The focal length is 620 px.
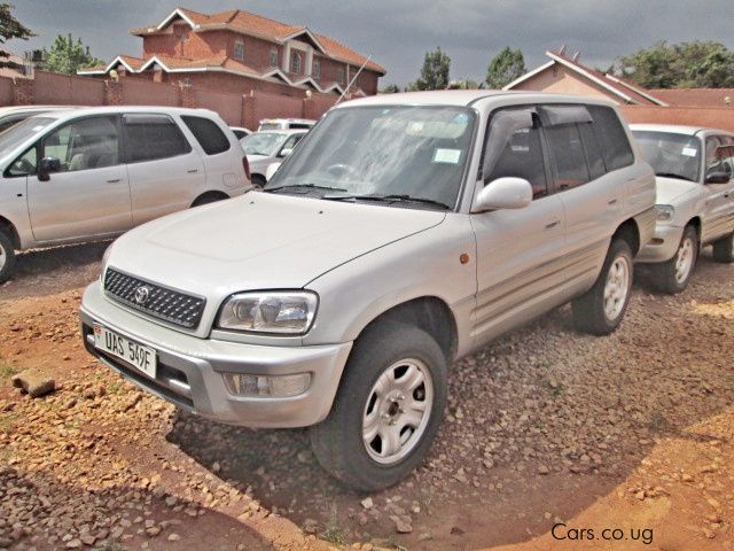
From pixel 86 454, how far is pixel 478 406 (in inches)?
86.5

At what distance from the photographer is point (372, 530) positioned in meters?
2.67

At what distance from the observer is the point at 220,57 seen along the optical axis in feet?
117

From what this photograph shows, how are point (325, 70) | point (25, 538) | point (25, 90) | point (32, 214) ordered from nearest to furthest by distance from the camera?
point (25, 538)
point (32, 214)
point (25, 90)
point (325, 70)

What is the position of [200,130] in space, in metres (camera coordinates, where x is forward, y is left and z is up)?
(7.35, 1.99, 1.73)

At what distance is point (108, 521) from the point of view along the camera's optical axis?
2.64 meters

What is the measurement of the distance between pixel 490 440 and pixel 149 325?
75.3 inches

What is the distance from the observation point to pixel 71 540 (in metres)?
2.51

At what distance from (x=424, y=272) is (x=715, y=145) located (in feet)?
19.2

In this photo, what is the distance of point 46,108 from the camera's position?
7.78 meters

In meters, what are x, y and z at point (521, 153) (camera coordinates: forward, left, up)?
(3.72, -0.93, 0.74)

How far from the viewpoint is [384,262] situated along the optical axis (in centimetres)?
269

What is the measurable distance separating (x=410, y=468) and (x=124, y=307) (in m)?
1.56

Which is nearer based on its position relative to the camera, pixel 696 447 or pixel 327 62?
pixel 696 447

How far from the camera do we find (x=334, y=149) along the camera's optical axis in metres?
3.82

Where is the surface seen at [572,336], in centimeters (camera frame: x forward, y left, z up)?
(490, -164, -49)

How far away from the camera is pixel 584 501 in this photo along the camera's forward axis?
2.93 meters

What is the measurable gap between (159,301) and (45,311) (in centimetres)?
310

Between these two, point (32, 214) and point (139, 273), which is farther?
point (32, 214)

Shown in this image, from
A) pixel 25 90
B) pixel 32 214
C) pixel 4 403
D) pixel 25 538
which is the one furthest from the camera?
pixel 25 90

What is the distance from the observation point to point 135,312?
111 inches

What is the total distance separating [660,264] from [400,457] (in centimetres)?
444

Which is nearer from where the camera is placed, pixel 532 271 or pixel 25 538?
pixel 25 538
